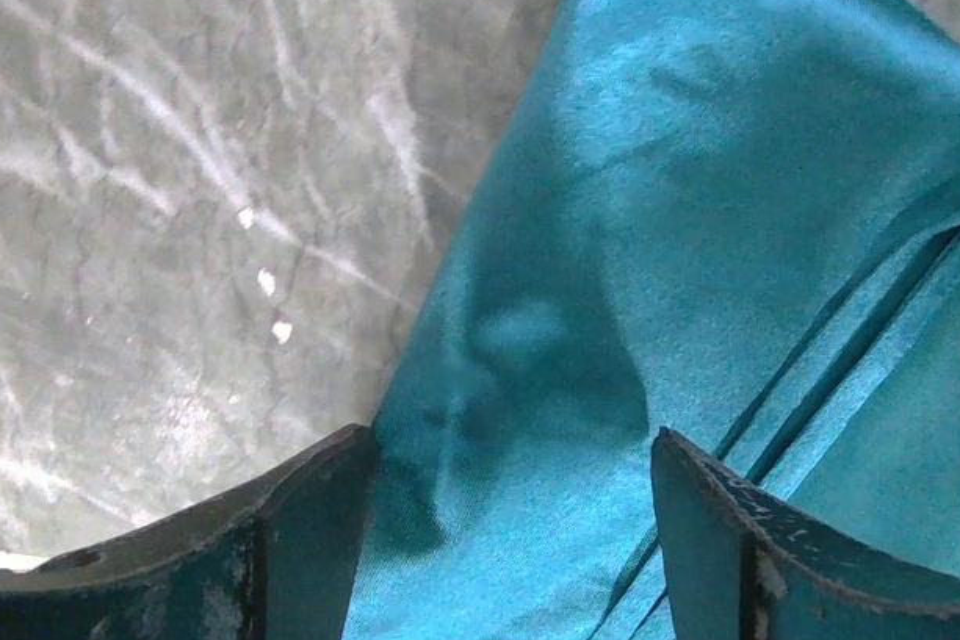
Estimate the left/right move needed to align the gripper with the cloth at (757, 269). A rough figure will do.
The lateral move that lines the hand up with the cloth at (757, 269) is 54 mm right.
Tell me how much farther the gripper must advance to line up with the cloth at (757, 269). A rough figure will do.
Only counting the approach direction, the cloth at (757, 269) is forward of the fingertip plane by 27 mm.
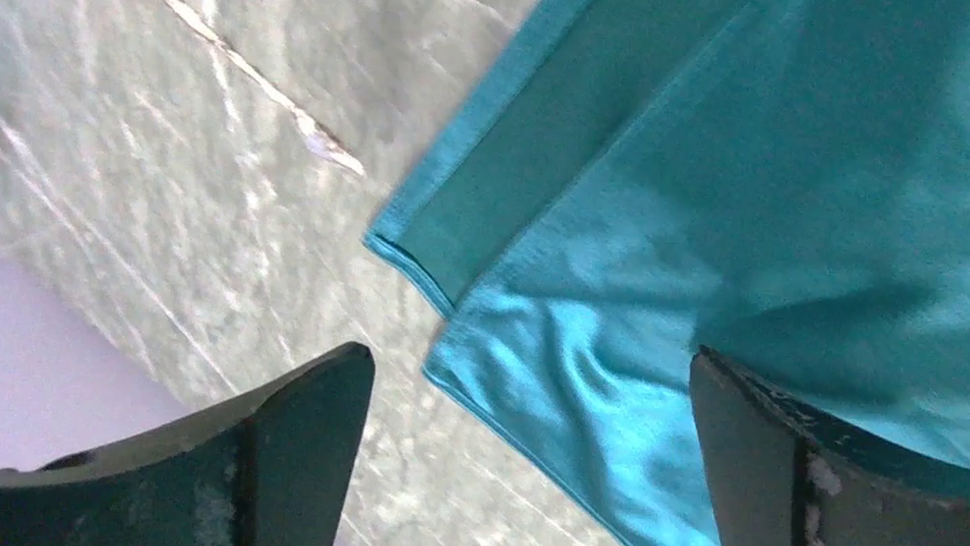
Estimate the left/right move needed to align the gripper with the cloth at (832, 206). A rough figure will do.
The lateral move that lines the hand up with the cloth at (832, 206) is 65 mm right.
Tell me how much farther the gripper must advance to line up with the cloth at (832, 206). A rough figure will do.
Only counting the approach direction, the cloth at (832, 206) is forward of the fingertip plane by 11 mm.
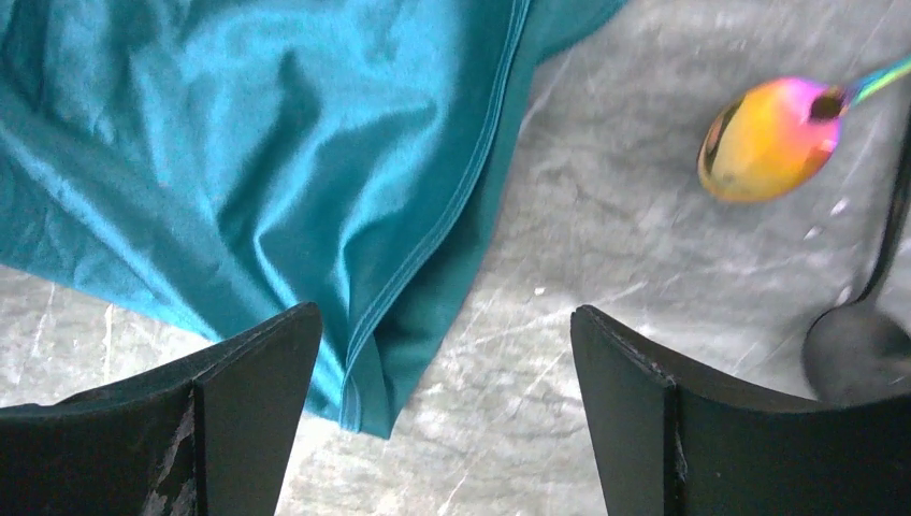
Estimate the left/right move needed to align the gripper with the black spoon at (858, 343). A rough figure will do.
The lateral move that lines the hand up with the black spoon at (858, 343) is 170 mm right.
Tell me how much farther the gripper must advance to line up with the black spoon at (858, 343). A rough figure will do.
Only counting the approach direction, the black spoon at (858, 343) is forward of the fingertip plane by 14 mm.
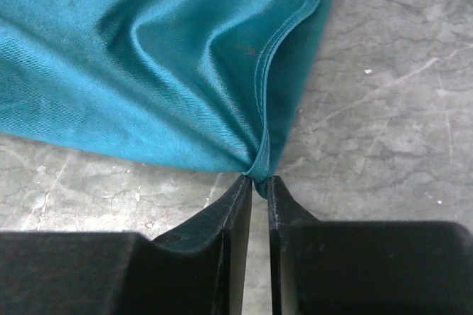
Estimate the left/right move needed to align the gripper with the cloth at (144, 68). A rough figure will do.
The lateral move that lines the hand up with the cloth at (144, 68) is 63 mm left.
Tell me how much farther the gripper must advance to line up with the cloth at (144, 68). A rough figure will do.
Only counting the approach direction, the cloth at (144, 68) is forward of the fingertip plane by 55 mm.
